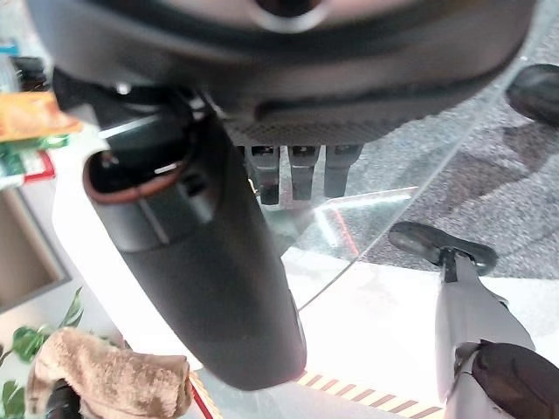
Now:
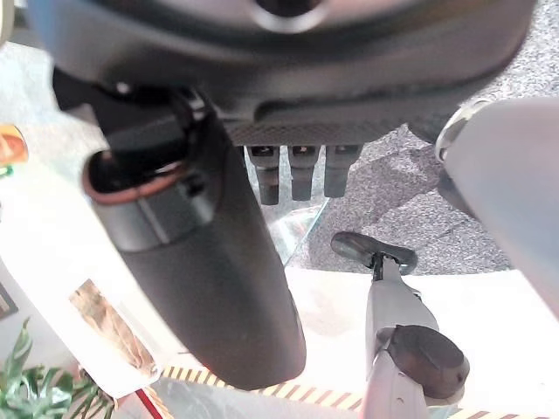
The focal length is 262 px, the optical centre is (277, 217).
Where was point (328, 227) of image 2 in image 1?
[387, 216]
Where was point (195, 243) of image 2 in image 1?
on the gripper
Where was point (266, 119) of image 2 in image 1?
on the gripper
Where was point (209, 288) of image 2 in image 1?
on the gripper
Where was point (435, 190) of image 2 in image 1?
[532, 177]
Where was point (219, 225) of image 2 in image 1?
on the gripper
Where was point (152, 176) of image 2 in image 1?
on the gripper
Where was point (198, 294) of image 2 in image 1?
on the gripper
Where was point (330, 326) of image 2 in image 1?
[379, 324]
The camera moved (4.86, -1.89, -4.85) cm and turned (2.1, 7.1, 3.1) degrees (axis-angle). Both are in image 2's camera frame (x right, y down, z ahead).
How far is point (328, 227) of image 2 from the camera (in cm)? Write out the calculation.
Same point in image 1: (387, 216)
Lens distortion: small
Without the rotation = (387, 216) rotated by (-2.1, -7.1, -3.1) degrees = (351, 221)
Parallax in x = 351 − 328 = 23 px
Pixels from centre = 351 − 277 = 74 px
Depth = (focal length × move right − pixels from centre × move ahead) / parallax = (262 × 4.86 − 74 × (-4.85)) / 23 = (1273.32 − (-358.9)) / 23 = 1632.22 / 23 = 71.0 cm
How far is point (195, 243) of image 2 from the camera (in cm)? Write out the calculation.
Same point in image 1: it moves with the camera, so can't triangulate
Estimated depth ≈ 6.7 cm
